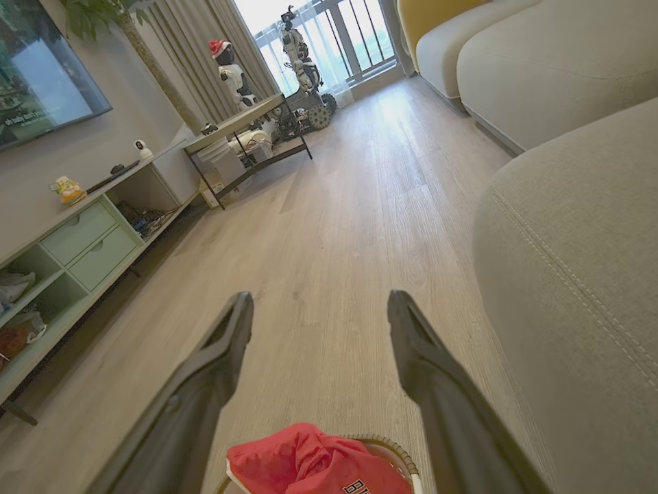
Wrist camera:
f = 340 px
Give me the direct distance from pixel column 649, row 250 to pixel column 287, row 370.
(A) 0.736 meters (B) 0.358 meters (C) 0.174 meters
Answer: (A)
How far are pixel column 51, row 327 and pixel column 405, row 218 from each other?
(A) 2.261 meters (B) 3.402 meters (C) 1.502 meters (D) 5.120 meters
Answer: (C)
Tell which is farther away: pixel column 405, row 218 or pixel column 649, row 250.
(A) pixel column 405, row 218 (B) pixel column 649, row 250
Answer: (A)
